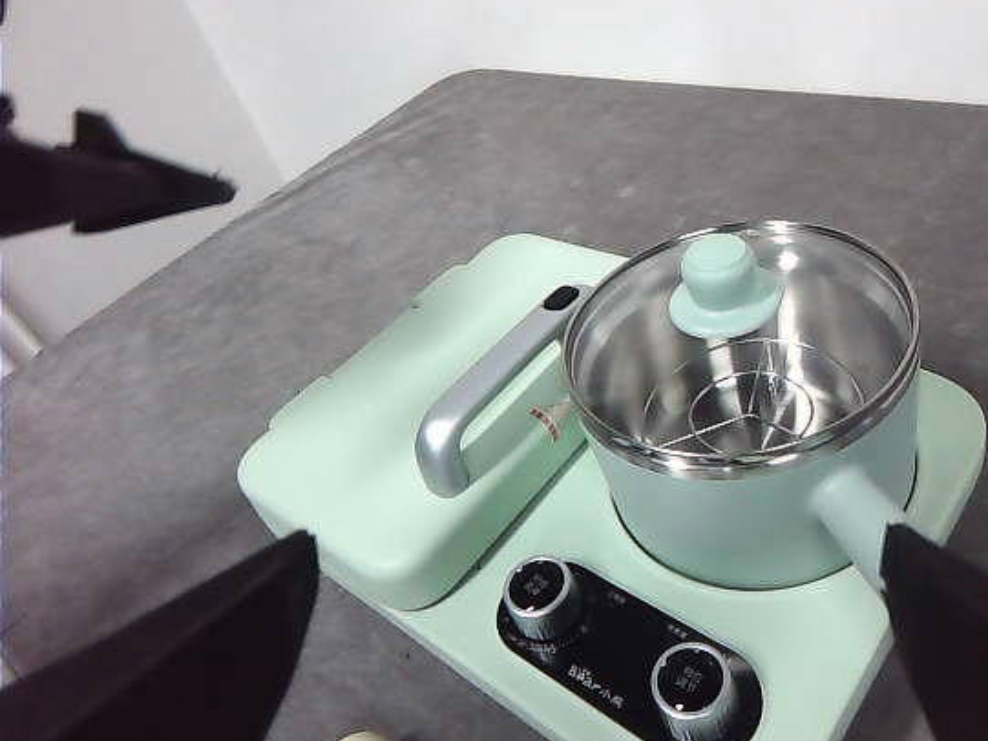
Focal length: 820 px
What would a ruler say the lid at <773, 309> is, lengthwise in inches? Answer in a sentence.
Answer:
It's about 6.0 inches long.
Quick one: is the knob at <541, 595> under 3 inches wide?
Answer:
yes
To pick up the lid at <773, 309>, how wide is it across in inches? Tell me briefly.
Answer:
Maybe 4.0 inches.
